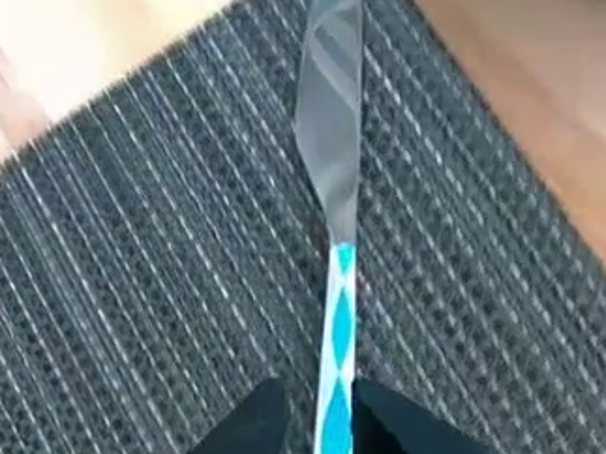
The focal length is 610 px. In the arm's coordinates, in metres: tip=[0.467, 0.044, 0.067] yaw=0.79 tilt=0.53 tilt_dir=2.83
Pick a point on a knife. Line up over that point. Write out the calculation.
Knife: at (334, 327)
Spot straight below the gripper: (373, 396)
Offset right in the picture ≈ -0.010 m
Offset up in the picture ≈ 0.018 m
Picture right, in the arm's axes = (cos(yaw), sin(yaw)) = (cos(0.79), sin(0.79)) = (0.704, 0.710)
Picture up, in the arm's axes = (-sin(yaw), cos(yaw)) = (-0.710, 0.704)
Move = offset right · picture right + offset up · picture up = -0.010 · (0.704, 0.710) + 0.018 · (-0.710, 0.704) = (-0.020, 0.006) m
New position = tip + move = (0.467, 0.044) + (-0.020, 0.006) = (0.447, 0.050) m
Distance to move = √((-0.020)² + 0.006²) = 0.021 m
Already lined up (within 0.02 m)? 0.021 ≥ 0.02, so no
